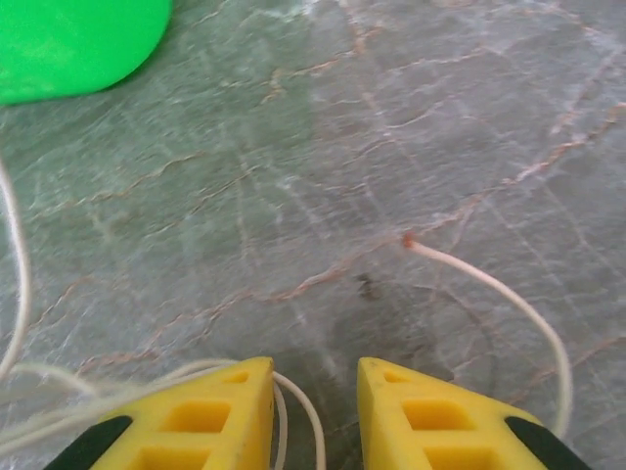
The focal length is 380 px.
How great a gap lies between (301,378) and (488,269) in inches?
2.33

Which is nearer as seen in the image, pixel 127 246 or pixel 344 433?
pixel 344 433

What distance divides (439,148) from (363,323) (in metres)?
0.06

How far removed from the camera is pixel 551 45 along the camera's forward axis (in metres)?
0.12

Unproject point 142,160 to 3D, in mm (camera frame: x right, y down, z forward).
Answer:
(-60, -24, 130)

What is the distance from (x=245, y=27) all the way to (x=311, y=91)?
0.123 feet

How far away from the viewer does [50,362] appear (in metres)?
0.12

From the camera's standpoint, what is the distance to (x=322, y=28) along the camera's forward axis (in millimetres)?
131

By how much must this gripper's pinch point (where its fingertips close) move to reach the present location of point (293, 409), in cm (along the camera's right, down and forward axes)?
(-0.7, 1.3, 1.0)

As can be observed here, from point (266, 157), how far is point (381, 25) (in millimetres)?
59

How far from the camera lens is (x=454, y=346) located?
0.10 metres

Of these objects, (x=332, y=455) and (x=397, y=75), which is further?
(x=397, y=75)

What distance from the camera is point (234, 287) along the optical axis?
114 mm

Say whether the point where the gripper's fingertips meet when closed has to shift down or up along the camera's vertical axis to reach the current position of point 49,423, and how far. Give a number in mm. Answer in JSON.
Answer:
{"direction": "down", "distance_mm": 22}

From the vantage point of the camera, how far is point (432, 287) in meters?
0.10

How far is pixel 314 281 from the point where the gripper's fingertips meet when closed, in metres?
0.03

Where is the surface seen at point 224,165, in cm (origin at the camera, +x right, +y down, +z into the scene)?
(-3.0, -2.1, 12.5)

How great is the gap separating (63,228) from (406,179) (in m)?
0.12

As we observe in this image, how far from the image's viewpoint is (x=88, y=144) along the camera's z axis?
5.33 inches

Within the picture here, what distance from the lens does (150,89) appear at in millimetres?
137

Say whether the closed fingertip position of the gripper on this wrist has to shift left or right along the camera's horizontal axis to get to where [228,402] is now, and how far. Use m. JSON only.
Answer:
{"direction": "left", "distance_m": 0.017}

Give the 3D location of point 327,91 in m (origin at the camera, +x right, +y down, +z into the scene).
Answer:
(0.003, -0.046, 0.125)

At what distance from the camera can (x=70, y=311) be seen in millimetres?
121

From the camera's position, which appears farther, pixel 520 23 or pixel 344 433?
pixel 520 23
